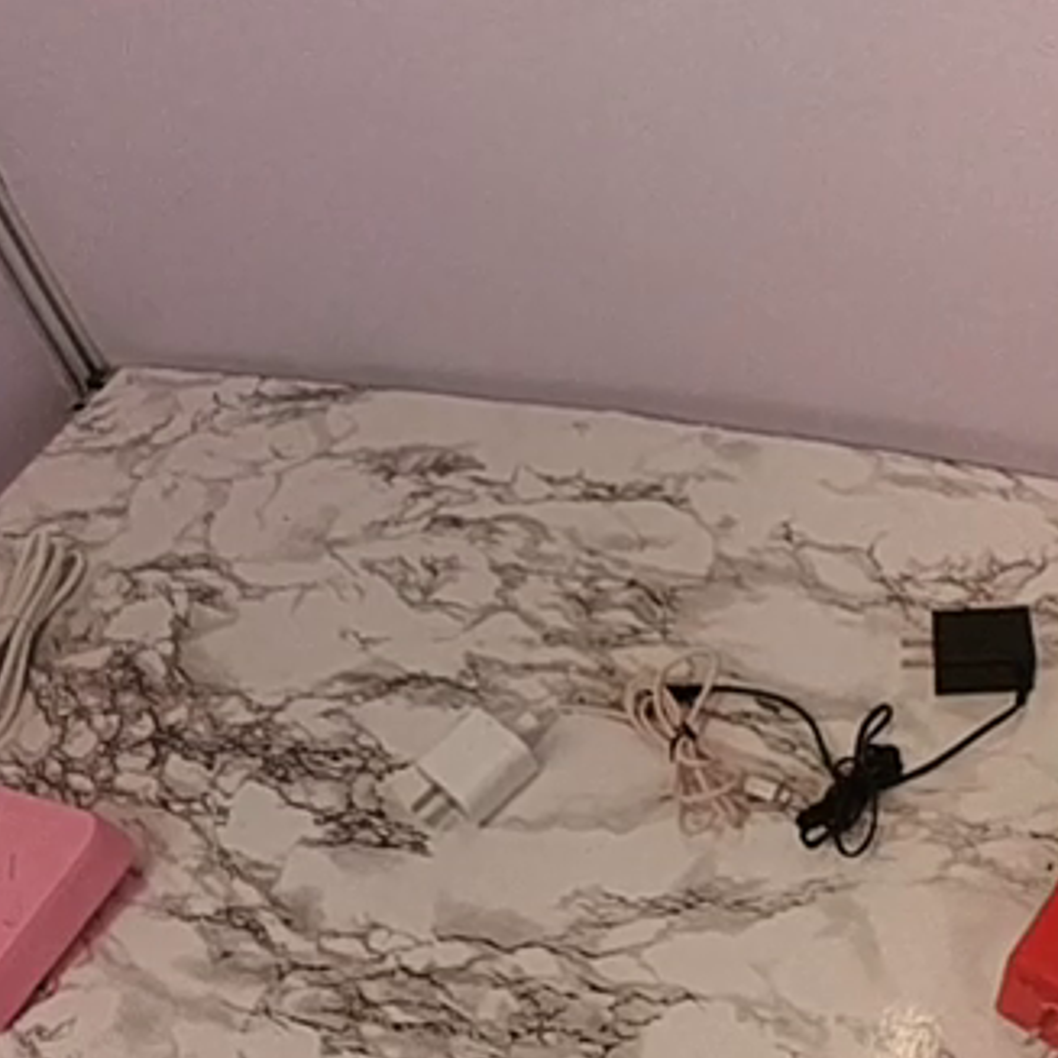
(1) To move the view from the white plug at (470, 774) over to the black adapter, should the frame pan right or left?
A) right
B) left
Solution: A) right
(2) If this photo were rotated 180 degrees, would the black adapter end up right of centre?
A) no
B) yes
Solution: A) no
